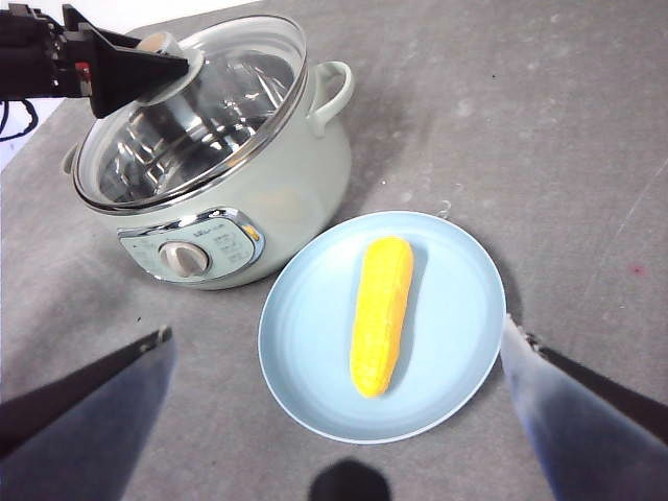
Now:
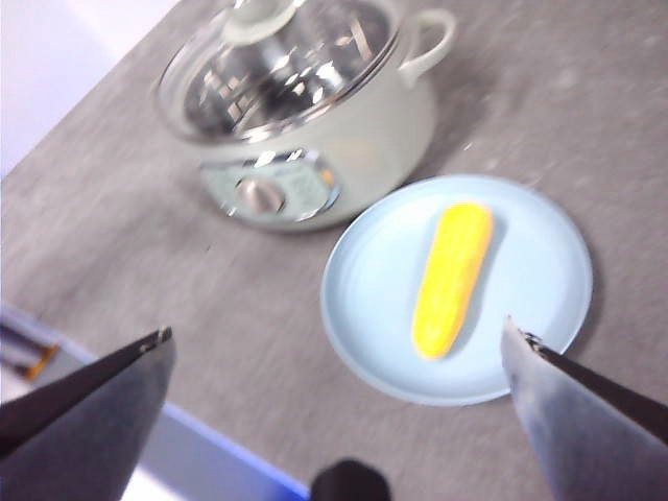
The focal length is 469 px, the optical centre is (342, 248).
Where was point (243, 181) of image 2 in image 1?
[165, 244]
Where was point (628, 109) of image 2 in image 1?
[521, 130]
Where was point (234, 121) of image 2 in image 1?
[153, 185]
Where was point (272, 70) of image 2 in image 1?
[187, 131]
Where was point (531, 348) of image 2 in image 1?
on the gripper
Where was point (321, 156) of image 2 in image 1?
[242, 209]
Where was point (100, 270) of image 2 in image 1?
[27, 358]
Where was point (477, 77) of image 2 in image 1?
[384, 116]
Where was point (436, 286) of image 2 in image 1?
[367, 324]
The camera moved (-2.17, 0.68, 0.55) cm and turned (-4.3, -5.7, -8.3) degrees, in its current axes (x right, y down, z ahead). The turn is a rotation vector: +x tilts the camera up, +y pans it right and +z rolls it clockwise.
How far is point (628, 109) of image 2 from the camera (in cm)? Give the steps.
Match in image 1: (521, 130)
Lens distortion: small
Corrected for the turn = (521, 130) rotated by (4.3, 5.7, 8.3) degrees = (600, 118)
Shift in x = 600 - 628 = -28 px
Pixels from centre = 600 - 342 = 258 px
Depth = (focal length * move right - pixels from centre * move ahead) / shift = (469 * (-2.17) - 258 * 0.55) / (-28) = (-1017.73 - 141.9) / (-28) = -1159.63 / (-28) = 41.4 cm
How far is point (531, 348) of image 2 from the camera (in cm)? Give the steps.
Match in image 1: it moves with the camera, so can't triangulate
Depth by eye ~ 10.8 cm
